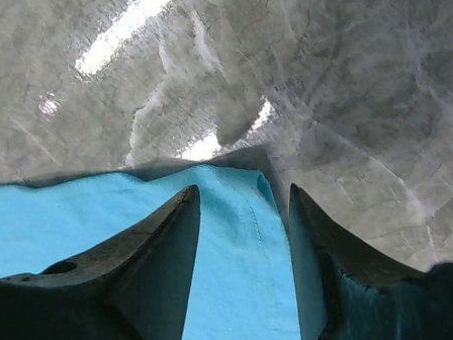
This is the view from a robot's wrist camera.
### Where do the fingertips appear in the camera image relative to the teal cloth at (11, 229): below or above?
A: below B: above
B: above

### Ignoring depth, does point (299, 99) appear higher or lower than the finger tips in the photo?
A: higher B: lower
A: higher

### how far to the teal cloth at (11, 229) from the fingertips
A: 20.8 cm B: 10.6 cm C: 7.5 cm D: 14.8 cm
D: 14.8 cm

